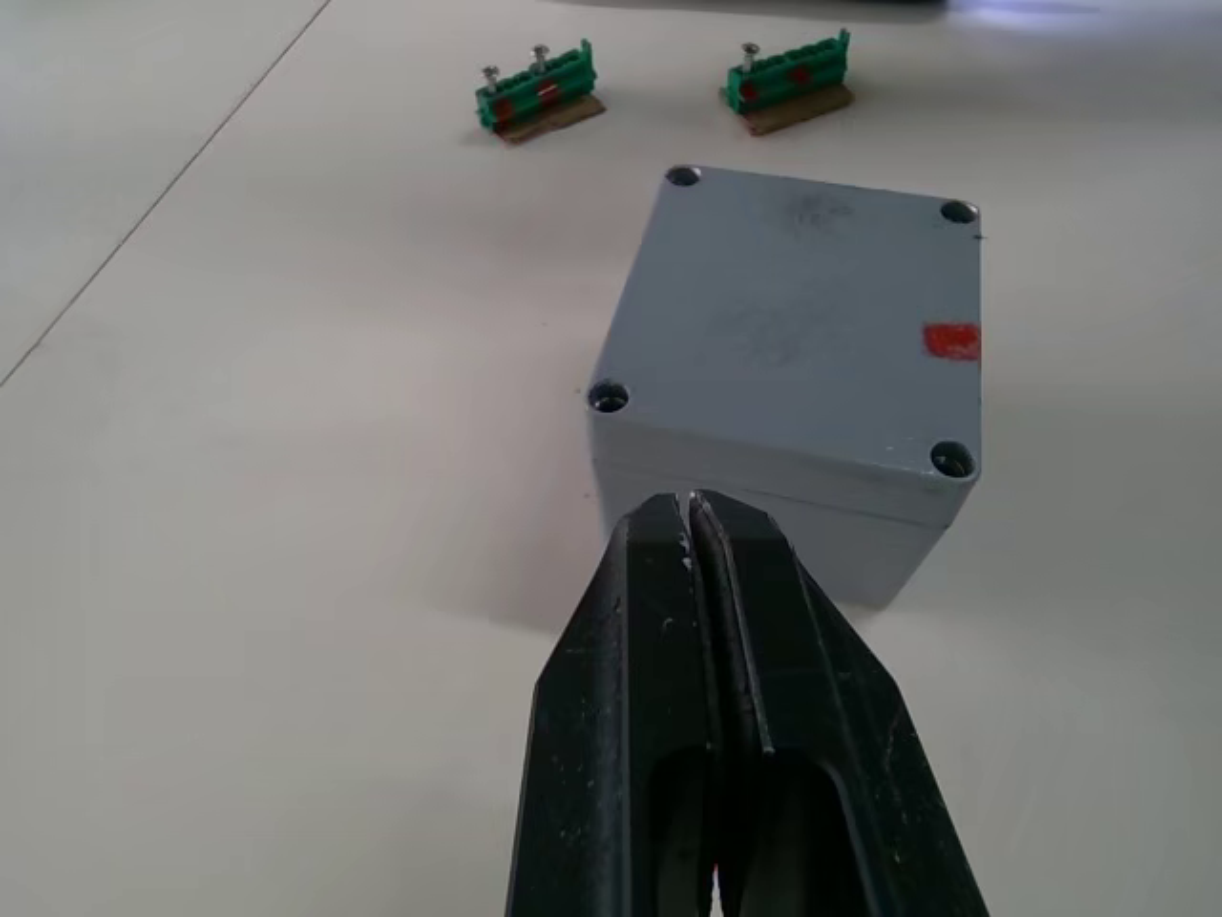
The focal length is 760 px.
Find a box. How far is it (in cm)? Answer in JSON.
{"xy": [791, 358], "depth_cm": 14.5}
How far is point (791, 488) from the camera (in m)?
0.142
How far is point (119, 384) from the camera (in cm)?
23.5
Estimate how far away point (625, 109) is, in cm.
29.3
